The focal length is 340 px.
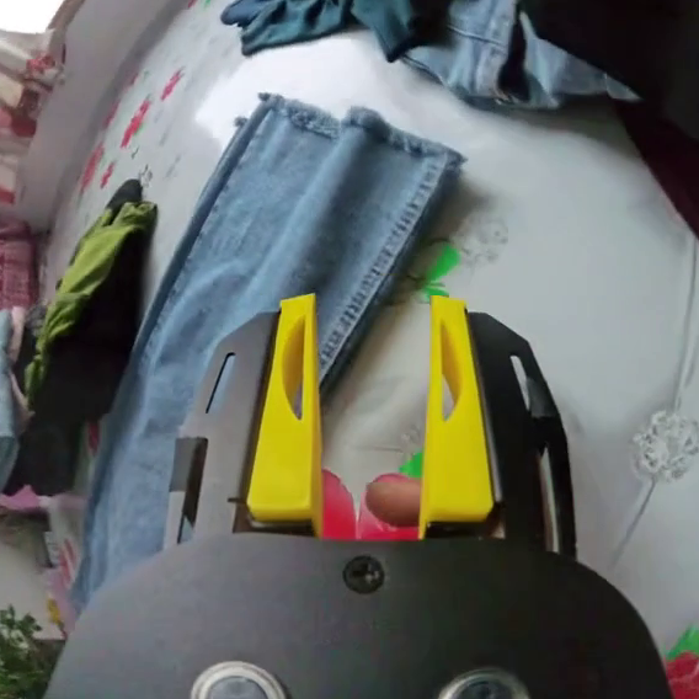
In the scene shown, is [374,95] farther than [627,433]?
Yes

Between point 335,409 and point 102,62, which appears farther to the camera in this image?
point 102,62

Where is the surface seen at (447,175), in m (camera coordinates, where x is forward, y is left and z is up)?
(0.222, -0.071, 0.124)

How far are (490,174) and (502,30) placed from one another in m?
0.111

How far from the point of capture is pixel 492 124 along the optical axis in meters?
0.218

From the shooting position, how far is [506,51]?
0.166m

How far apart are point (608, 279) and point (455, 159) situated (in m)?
0.134

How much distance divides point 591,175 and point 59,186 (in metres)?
2.192

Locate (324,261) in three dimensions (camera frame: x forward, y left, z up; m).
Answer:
(0.270, 0.021, 0.070)

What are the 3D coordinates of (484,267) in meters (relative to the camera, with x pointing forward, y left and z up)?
(0.217, -0.091, 0.054)

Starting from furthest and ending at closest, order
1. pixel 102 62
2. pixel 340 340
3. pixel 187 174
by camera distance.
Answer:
1. pixel 102 62
2. pixel 187 174
3. pixel 340 340

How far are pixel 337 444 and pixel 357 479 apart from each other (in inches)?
1.22

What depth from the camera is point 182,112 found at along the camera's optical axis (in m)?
0.568

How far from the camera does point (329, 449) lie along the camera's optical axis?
0.272 meters

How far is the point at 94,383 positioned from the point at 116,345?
0.100 m

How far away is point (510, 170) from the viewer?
21.0cm

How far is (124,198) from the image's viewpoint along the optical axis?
566mm

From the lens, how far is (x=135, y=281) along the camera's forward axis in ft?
1.689

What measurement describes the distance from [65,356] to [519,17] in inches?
25.45

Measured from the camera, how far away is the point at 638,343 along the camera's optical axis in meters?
0.159

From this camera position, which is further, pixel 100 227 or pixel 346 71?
pixel 100 227

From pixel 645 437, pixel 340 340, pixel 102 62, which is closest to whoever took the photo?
pixel 645 437

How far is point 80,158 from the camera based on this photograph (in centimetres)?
125.0
